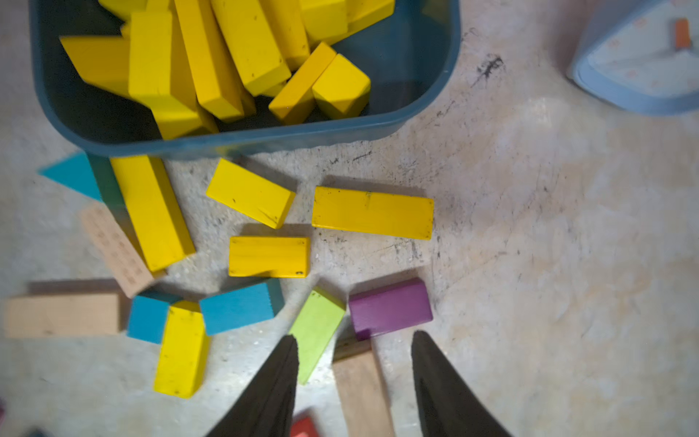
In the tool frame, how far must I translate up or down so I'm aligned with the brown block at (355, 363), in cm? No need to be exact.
7 cm down
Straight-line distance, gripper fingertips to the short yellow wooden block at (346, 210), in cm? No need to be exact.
approx. 10 cm
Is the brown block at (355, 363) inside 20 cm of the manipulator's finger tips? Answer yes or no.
yes
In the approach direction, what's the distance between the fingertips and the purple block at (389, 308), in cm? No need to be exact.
approx. 7 cm
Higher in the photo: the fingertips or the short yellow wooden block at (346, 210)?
the short yellow wooden block at (346, 210)
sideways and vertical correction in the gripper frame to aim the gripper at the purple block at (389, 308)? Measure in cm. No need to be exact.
3 cm to the right; 5 cm down
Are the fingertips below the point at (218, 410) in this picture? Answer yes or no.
no
